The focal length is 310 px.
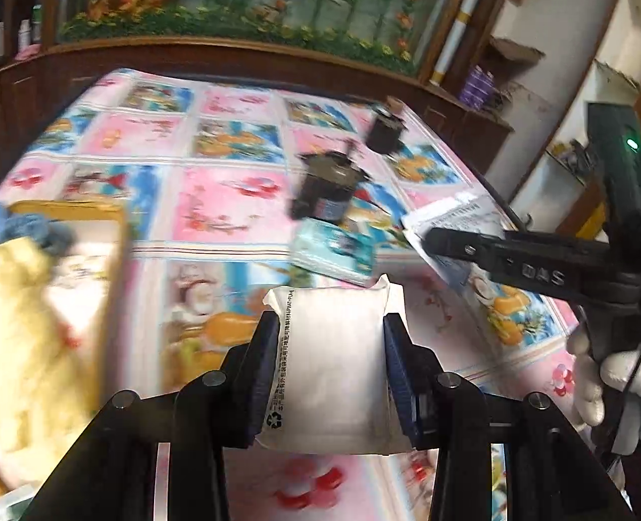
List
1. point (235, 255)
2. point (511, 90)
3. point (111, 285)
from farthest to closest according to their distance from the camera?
point (511, 90), point (235, 255), point (111, 285)

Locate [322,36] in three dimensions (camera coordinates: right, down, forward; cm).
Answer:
(0.1, -95.8, 108.9)

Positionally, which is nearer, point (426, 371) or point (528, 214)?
point (426, 371)

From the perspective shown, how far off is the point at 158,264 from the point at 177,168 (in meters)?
0.145

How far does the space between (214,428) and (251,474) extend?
125 millimetres

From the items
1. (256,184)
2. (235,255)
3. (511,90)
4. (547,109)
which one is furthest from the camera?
(511,90)

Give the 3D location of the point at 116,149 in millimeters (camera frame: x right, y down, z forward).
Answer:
(-262, -138, 319)

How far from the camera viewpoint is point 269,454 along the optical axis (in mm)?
164

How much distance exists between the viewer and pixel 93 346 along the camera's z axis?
0.430ft

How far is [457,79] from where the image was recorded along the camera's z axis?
1320mm

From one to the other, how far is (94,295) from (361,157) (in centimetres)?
40.7

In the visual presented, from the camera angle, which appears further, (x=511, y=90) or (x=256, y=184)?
(x=511, y=90)

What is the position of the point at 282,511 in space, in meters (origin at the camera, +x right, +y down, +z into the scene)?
(-0.024, 0.149, 0.139)

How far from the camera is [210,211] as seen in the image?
0.292 metres

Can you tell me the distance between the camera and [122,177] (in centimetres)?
28.9

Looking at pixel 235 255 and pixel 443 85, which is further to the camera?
pixel 443 85

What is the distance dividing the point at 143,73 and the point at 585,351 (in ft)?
2.496

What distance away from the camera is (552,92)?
110.3 centimetres

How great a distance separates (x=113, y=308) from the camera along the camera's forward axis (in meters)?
0.174

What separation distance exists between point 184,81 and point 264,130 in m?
0.263

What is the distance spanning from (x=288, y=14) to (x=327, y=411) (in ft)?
4.575

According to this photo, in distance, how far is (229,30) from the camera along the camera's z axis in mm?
969

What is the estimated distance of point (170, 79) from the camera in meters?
0.502
